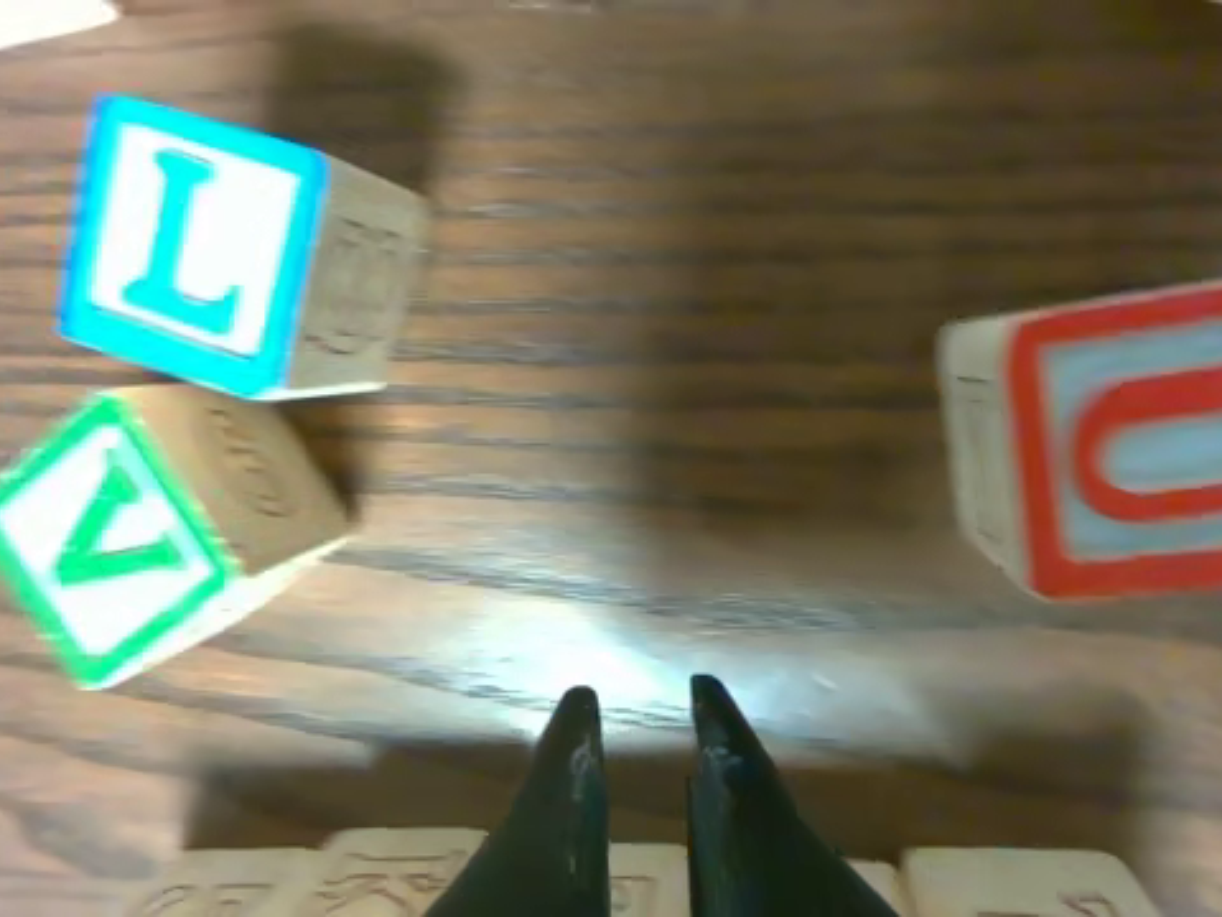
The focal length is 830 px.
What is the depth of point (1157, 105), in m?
0.104
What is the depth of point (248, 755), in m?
0.139
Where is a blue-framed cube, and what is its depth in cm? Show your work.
Pixel: (243, 266)
Edges: (198, 384), (273, 137)
Apparent size = √((273 - 198)² + (384 - 137)²) = 258 px
Real size ≈ 3.0 cm
Depth = focal length · real size / apparent size = 830 · 3.0 / 258 = 9.7 cm
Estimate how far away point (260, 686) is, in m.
0.137
